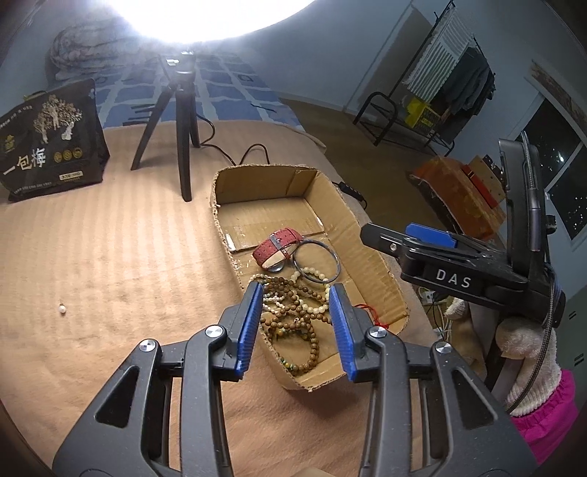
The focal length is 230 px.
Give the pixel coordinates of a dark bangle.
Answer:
(316, 261)

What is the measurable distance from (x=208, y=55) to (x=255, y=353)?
1.28m

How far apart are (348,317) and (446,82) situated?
2.35 metres

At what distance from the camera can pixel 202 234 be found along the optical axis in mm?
275

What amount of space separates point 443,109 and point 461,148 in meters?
0.82

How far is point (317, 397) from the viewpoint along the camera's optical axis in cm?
20.2

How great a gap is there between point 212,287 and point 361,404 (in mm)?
234

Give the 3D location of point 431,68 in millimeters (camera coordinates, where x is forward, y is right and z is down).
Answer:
(1216, 1113, -1322)

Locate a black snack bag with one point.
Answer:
(48, 139)

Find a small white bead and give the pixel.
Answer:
(62, 309)

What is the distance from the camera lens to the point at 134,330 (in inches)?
6.85

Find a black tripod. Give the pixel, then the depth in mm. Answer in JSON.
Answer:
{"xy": [182, 121], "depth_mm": 241}

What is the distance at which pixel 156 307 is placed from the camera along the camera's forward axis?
0.20 meters

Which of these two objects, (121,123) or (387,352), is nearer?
(387,352)

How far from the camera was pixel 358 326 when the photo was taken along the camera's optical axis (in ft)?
0.28

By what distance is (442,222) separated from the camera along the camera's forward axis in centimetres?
133.6

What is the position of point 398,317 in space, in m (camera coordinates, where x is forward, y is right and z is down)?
(0.250, 0.132, 0.108)

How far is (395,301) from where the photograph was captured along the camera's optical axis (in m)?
0.26

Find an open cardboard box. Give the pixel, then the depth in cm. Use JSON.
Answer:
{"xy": [330, 195], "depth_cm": 33.3}

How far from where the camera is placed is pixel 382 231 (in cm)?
16.8

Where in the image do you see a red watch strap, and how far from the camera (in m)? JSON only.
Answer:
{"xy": [279, 244], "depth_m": 0.236}

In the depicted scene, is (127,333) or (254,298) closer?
(254,298)

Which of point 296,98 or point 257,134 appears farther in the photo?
point 296,98
